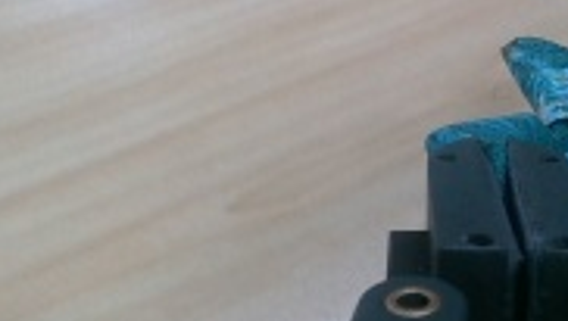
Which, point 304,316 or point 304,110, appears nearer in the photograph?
point 304,316

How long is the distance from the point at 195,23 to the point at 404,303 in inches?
10.75

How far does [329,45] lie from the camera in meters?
0.317

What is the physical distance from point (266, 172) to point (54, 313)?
87 millimetres

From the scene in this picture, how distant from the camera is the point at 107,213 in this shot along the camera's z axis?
26.5 centimetres

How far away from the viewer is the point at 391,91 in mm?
297

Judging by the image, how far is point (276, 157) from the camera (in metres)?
0.277

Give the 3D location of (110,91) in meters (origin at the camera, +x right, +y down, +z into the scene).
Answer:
(-0.070, -0.029, 0.304)

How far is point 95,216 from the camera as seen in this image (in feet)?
0.868

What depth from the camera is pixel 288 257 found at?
0.248 metres

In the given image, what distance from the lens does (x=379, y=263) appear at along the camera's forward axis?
243 mm

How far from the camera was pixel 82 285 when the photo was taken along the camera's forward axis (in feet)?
0.810

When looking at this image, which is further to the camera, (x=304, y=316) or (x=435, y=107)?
(x=435, y=107)

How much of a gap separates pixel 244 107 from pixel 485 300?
0.732ft

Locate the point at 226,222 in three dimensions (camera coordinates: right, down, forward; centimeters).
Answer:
(-2.0, 2.3, 25.9)

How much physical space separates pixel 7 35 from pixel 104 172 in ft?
0.310

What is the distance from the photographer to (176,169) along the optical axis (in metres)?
0.276

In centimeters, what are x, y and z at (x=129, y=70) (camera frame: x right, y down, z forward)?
(-6.4, -3.9, 31.2)

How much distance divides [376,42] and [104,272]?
15.6 centimetres
